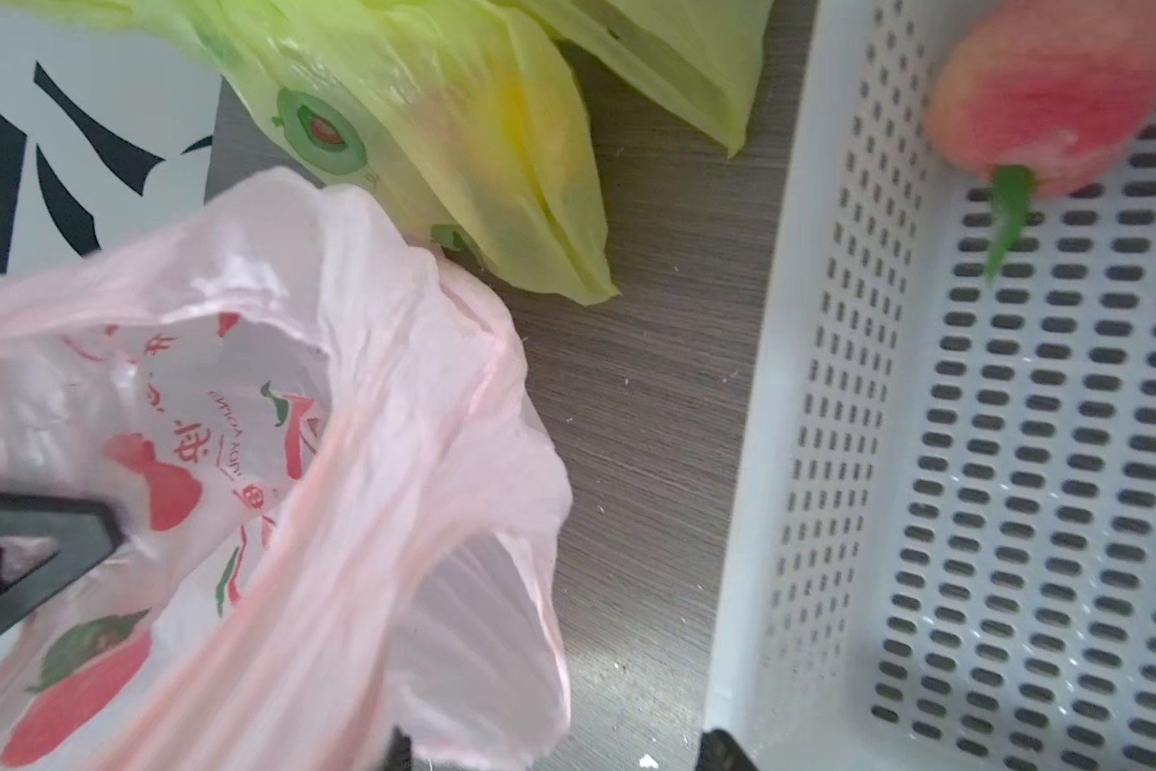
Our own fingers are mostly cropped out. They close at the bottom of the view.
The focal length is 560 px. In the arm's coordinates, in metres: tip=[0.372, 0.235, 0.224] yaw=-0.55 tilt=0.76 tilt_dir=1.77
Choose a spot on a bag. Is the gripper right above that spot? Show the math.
Bag: at (377, 38)
Where the gripper would land: (745, 621)
Offset right in the image ≈ -0.119 m
Offset up in the image ≈ 0.197 m
Image right, in the arm's axes = (cos(yaw), sin(yaw)) = (cos(-0.55), sin(-0.55)) = (0.853, -0.523)
Image up, in the arm's axes = (-sin(yaw), cos(yaw)) = (0.523, 0.853)
Move = offset right * image right + offset up * image up = -0.119 * (0.853, -0.523) + 0.197 * (0.523, 0.853) = (0.002, 0.230) m
Target = tip + move = (0.372, 0.235) + (0.002, 0.230) = (0.374, 0.465) m
Distance to move = sqrt(0.002^2 + 0.230^2) = 0.230 m
Lined up (within 0.02 m)? 0.230 >= 0.02, so no
